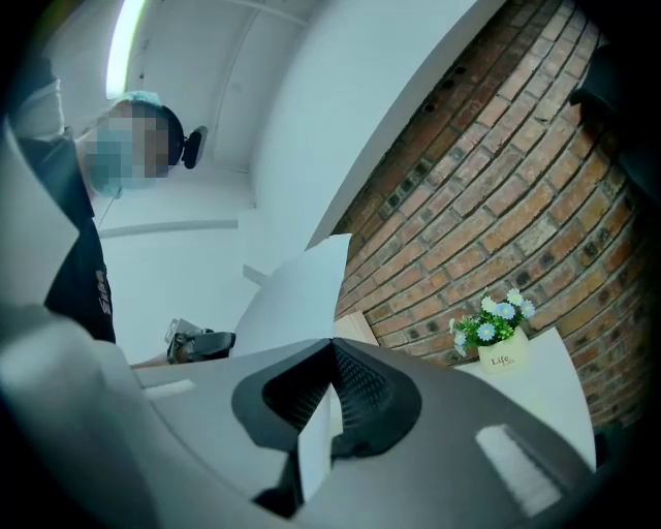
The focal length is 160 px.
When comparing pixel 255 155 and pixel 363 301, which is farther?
pixel 255 155

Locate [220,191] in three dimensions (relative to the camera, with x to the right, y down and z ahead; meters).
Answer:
(-1.084, -0.684, 1.241)

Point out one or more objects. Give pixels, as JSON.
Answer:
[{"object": "flower pot", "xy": [501, 347]}, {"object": "paper", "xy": [301, 293]}]

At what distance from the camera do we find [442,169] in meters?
0.350

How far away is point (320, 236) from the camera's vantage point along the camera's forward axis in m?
0.675

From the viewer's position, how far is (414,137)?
0.386m

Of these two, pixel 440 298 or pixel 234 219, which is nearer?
pixel 440 298

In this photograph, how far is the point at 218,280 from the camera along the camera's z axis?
2.932ft

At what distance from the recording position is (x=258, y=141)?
4.139ft

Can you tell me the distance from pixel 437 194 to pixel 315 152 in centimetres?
48.7

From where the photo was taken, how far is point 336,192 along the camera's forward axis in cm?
49.9

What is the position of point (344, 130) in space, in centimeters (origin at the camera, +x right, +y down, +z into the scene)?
(3.7, -43.8, 42.8)

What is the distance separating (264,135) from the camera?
1.096 m

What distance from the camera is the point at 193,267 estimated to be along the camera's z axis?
0.851 m

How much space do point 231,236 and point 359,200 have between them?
105.4cm

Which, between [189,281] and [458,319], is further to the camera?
[189,281]

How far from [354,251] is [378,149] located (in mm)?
397

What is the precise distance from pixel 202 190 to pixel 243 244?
817 mm
